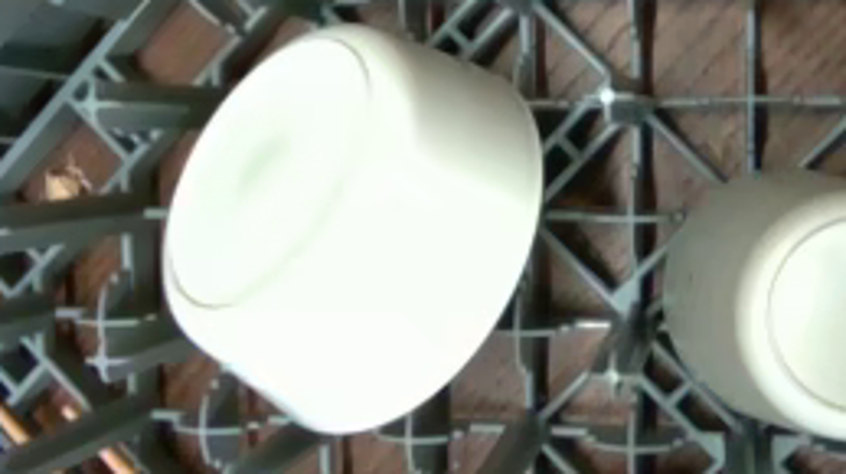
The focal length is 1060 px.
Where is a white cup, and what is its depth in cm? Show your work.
Position in the image: (351, 217)
Edge pixels: (266, 394), (435, 55)
Apparent size = sqrt((435 - 266)^2 + (394 - 55)^2) = 379 px
True size ≈ 10.0 cm
Distance from the camera = focal length * true size / apparent size = 1060 * 10.0 / 379 = 28.0 cm
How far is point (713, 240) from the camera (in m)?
0.286
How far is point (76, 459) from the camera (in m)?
0.362
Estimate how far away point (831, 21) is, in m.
0.353
